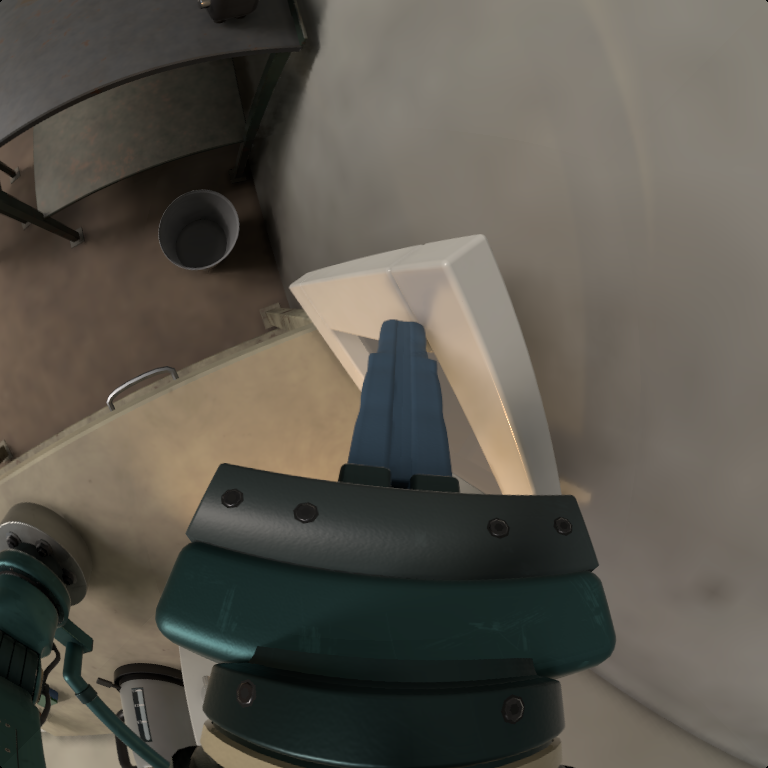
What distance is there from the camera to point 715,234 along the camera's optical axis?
12.1 centimetres

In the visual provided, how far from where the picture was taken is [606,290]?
223mm

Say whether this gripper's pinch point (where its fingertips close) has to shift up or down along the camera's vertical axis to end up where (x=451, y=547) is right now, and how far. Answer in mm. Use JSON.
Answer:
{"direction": "down", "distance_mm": 54}

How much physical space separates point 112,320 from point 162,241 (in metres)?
0.408

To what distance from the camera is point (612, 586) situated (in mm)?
311

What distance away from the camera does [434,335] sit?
162 millimetres

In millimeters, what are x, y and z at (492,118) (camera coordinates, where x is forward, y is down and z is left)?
(227, -253, -103)

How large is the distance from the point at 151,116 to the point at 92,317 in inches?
27.65

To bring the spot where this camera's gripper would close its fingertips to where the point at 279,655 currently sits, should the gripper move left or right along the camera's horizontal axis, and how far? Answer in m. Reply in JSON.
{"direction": "left", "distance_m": 0.023}

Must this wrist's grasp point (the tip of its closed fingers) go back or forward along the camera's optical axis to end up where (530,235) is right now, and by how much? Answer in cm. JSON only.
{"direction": "forward", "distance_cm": 9.9}

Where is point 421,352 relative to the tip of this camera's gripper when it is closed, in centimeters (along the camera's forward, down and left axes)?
(-3.2, 1.2, -0.6)

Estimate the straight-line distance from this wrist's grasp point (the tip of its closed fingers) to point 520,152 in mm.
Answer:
226

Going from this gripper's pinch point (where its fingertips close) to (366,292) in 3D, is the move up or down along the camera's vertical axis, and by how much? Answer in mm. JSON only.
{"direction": "up", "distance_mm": 29}

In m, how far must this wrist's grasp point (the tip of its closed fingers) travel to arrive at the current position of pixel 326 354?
0.232

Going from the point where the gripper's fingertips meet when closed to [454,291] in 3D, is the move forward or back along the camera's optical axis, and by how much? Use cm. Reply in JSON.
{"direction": "back", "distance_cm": 4.2}

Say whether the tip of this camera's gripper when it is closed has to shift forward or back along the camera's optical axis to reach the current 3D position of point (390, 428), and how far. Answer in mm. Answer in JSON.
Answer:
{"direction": "back", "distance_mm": 73}

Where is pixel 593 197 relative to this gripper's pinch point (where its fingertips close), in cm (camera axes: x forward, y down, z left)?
(2.7, -12.4, -15.8)

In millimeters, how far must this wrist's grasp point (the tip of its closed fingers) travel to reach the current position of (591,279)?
192

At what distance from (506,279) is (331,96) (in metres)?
0.448

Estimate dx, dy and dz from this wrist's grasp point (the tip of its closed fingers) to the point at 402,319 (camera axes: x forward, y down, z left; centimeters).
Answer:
(1.1, -1.1, -0.1)
